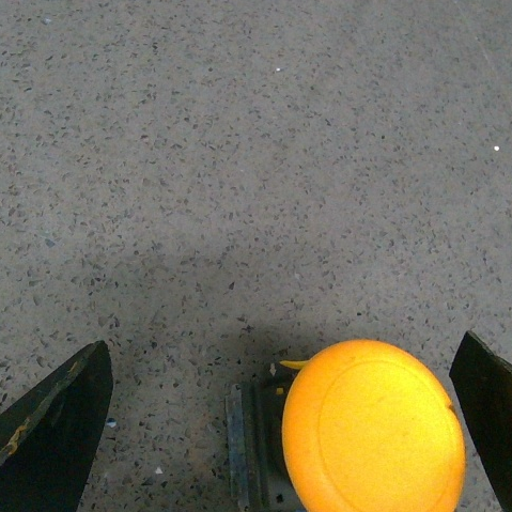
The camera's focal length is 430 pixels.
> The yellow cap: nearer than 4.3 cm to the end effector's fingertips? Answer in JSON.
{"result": true}
